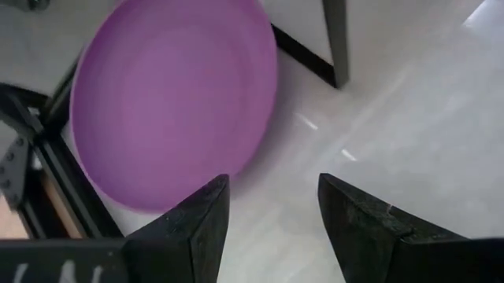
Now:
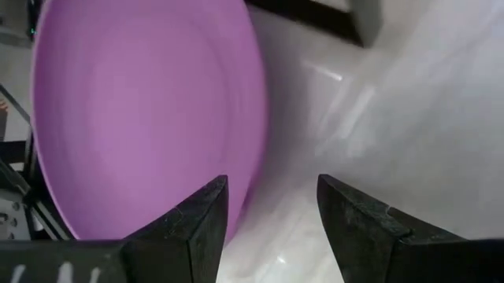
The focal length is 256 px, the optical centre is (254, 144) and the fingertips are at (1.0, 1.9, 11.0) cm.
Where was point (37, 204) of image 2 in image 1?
[44, 146]
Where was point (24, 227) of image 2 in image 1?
[20, 163]
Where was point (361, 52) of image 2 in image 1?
[334, 91]
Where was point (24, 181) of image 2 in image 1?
[39, 123]
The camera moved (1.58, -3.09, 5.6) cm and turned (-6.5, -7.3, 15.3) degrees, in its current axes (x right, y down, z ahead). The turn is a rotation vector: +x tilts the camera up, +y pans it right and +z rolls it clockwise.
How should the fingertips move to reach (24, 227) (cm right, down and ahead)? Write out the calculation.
Same point in image 1: (20, 163)
Lens distortion: small
With the camera's turn undone = (20, 163) rotated by (6.5, 7.3, -15.3) degrees = (84, 184)
Parallax in x = 84 - 24 = 60 px
Pixels from centre = 84 - 254 = -170 px
Depth = (focal length · move right - pixels from centre · move ahead) / parallax = (256 · 1.58 - (-170) · 5.6) / 60 = (404.48 - (-952)) / 60 = 1356.48 / 60 = 22.6 cm
Right of the camera ≈ -20.6 cm
Down from the camera ≈ 7.5 cm
From the fingertips = (right, down, depth) - fingertips = (-20.6, 7.5, 22.6) - (1.0, 1.9, 11.0) = (-21.6, 5.6, 11.6) cm
Would closing now pinch that exact spot? no
